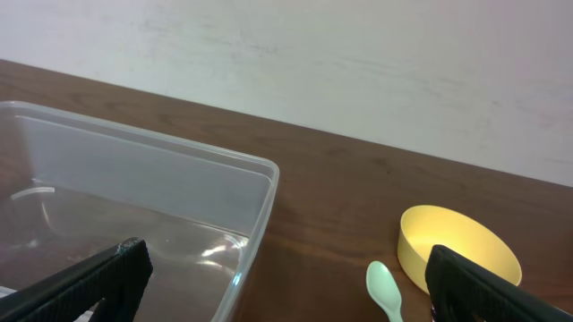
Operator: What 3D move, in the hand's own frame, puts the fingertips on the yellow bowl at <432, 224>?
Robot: 184 mm right, 152 mm down, 224 mm forward
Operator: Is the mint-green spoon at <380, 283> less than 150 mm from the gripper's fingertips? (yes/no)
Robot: no
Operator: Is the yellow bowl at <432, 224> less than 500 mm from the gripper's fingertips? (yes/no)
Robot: yes
